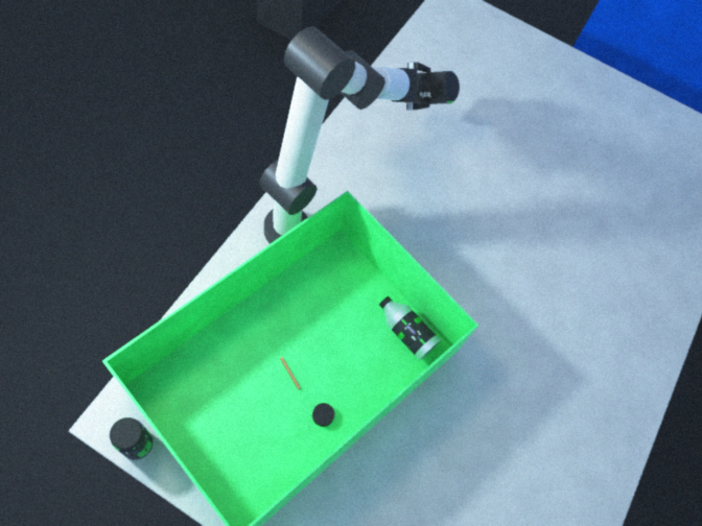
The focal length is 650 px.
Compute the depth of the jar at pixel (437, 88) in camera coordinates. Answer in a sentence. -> It's about 149 cm away.
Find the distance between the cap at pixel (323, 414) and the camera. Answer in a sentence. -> The camera is 133 cm from the cap at pixel (323, 414).
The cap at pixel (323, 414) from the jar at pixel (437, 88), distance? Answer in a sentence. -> They're about 78 cm apart.
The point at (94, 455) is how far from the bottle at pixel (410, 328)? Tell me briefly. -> About 124 cm apart.
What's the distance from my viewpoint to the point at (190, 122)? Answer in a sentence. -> The point at (190, 122) sits about 264 cm away.
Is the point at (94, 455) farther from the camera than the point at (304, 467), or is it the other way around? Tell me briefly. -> the point at (94, 455)
